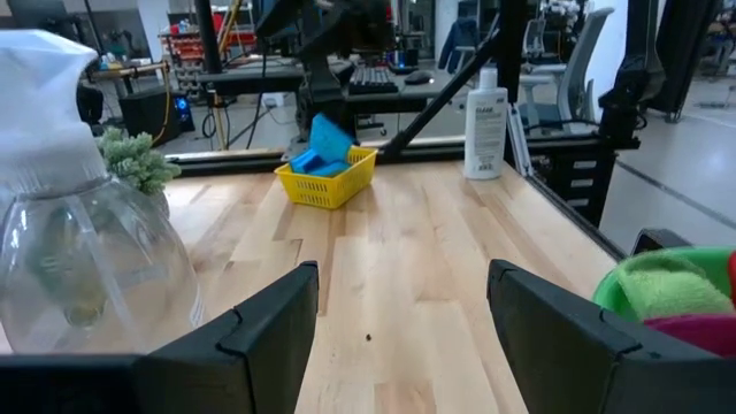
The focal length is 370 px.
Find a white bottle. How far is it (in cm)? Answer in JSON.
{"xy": [487, 107], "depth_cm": 61.7}
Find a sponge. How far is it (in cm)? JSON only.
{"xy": [668, 288], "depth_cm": 14.9}
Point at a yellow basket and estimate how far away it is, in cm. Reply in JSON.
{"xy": [320, 191], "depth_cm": 57.1}
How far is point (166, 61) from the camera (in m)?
5.023
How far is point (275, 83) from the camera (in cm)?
119.6
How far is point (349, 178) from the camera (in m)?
0.589
